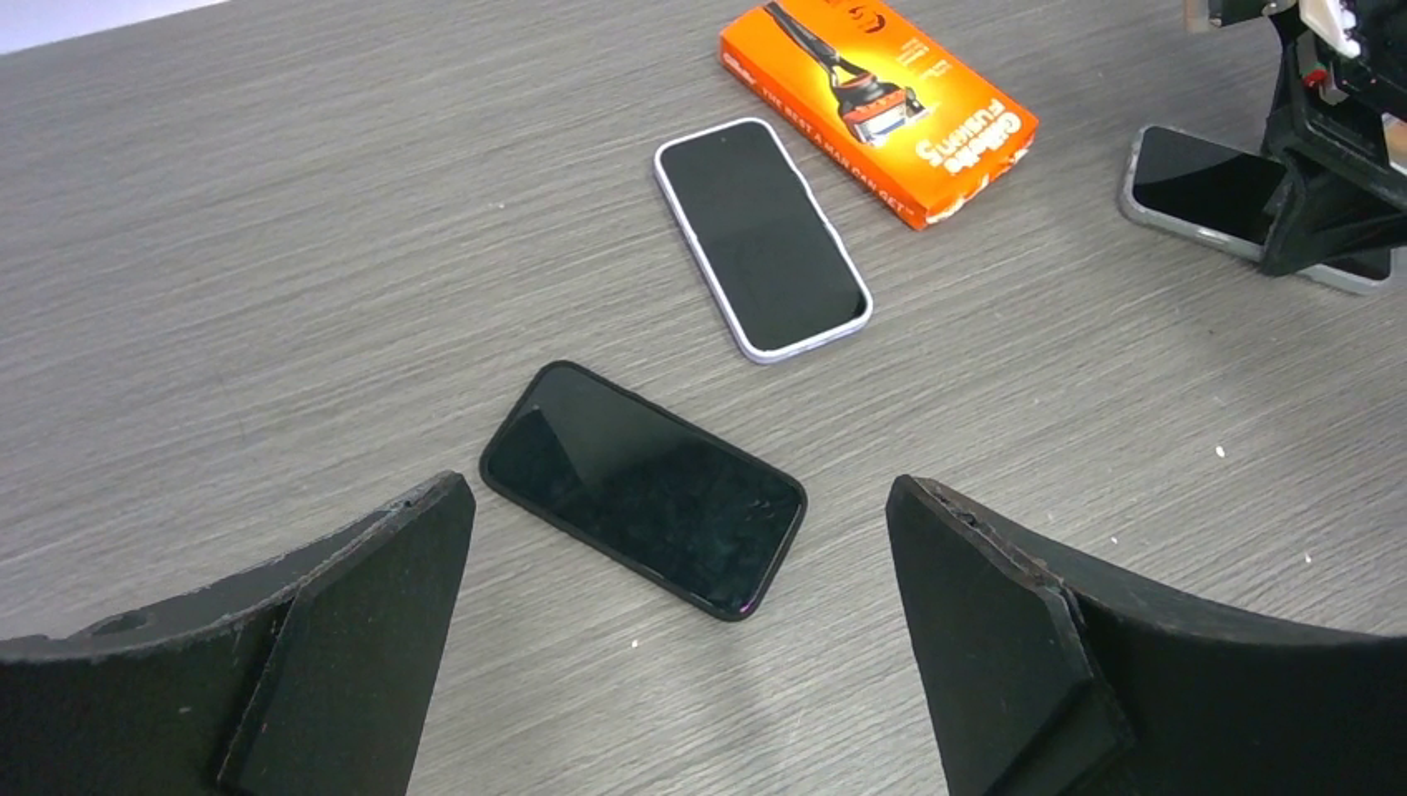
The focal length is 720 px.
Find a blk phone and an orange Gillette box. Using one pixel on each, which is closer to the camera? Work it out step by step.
Blk phone: at (613, 468), depth ≈ 34.9 cm
Orange Gillette box: at (916, 125), depth ≈ 42.2 cm
Compare the depths: 34.9 < 42.2
Closer to the camera: blk phone
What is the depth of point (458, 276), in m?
0.40
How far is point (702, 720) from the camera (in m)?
0.32
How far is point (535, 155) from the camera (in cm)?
43.2
